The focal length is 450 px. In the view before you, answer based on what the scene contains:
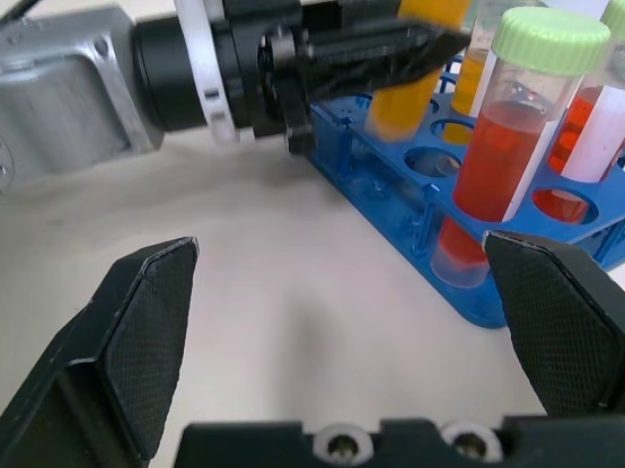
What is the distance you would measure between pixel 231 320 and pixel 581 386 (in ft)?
0.459

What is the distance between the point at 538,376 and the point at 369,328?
11.0 cm

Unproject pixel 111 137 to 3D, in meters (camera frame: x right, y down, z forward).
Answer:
(-0.083, -0.040, 0.182)

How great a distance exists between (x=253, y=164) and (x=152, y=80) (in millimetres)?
106

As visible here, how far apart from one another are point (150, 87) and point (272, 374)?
12.2 cm

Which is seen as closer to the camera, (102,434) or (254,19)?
(102,434)

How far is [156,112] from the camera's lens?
185mm

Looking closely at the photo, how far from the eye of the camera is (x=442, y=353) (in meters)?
0.181

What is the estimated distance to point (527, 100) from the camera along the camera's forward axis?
15.1 centimetres

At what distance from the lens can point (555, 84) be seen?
14.7 cm

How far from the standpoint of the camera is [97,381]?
0.060m

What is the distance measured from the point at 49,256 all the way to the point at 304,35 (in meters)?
0.151

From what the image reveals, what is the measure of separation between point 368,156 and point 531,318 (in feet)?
0.629

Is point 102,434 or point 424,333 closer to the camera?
point 102,434

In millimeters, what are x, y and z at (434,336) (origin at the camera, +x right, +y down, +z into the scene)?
(52, 43, 188)

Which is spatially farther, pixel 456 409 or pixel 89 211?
pixel 89 211

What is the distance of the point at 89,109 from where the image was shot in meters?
0.169

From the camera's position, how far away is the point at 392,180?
0.839 feet

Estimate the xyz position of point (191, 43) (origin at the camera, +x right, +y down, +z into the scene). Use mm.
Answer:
(-46, -72, 168)

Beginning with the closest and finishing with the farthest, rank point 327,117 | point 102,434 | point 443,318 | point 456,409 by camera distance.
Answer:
point 102,434
point 456,409
point 443,318
point 327,117

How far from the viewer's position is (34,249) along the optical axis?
208 mm

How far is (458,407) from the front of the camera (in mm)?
163

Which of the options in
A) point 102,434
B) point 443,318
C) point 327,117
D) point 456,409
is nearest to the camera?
point 102,434
